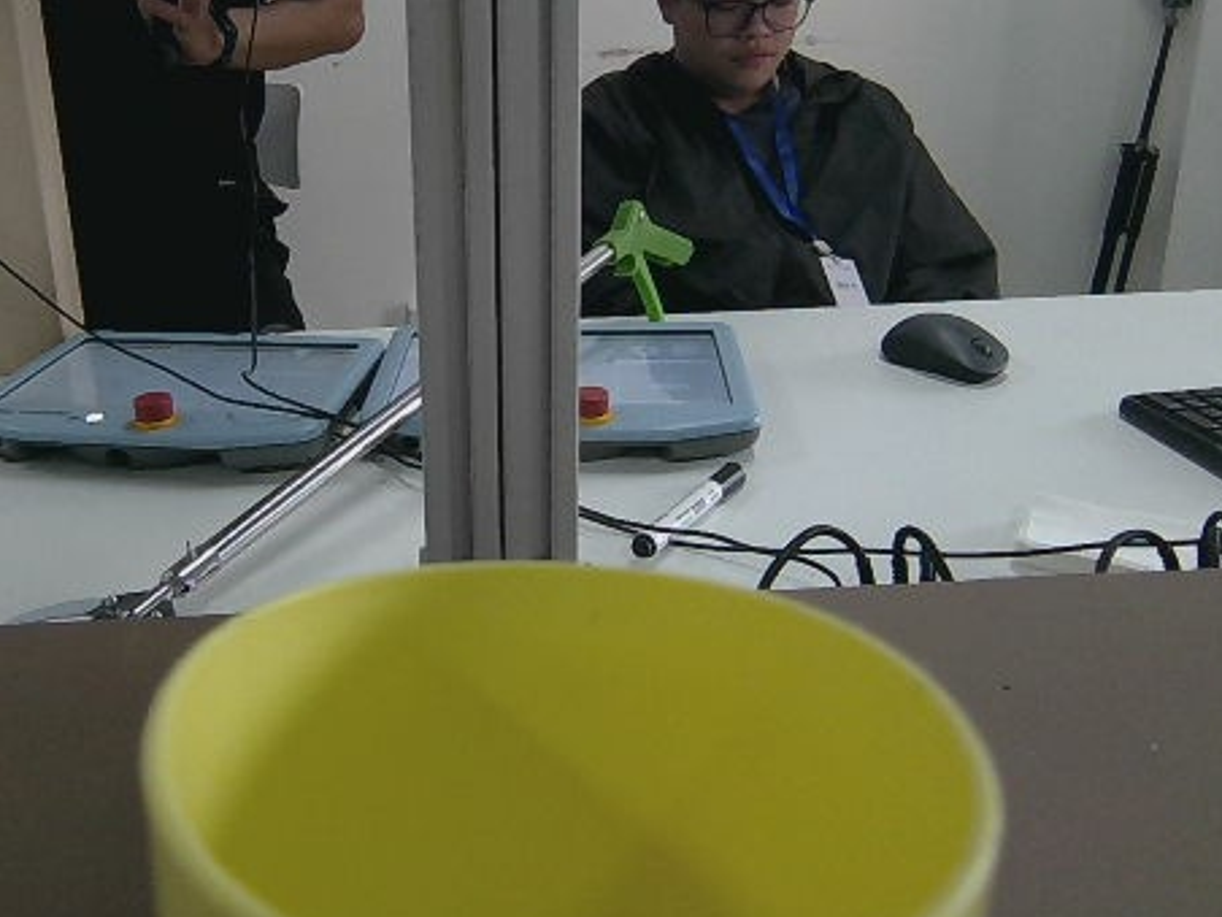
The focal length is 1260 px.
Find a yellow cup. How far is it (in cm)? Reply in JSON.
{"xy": [523, 777], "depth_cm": 13.7}
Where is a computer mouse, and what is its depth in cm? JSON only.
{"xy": [944, 344], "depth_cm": 107.3}
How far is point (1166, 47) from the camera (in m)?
2.473
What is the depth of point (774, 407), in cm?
101.6
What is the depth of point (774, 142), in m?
1.631
